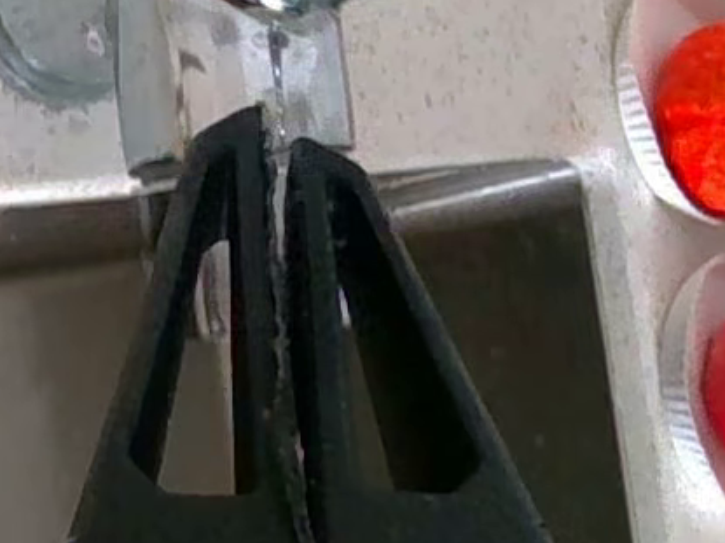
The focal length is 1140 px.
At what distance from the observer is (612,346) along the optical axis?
0.452 m

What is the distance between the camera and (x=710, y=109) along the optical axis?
0.450 m

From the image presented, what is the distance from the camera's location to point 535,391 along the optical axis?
47.3 centimetres

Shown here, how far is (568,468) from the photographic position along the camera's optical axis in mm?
469

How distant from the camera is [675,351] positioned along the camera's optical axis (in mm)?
459

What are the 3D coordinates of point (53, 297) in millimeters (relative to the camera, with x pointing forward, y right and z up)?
(513, -142, -12)

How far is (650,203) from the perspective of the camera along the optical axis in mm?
460

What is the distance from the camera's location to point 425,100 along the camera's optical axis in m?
0.366

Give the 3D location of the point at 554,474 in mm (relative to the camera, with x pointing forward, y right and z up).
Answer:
(472, 74, -79)

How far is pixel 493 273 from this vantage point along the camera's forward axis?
477 millimetres

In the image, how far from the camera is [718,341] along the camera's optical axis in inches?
18.54
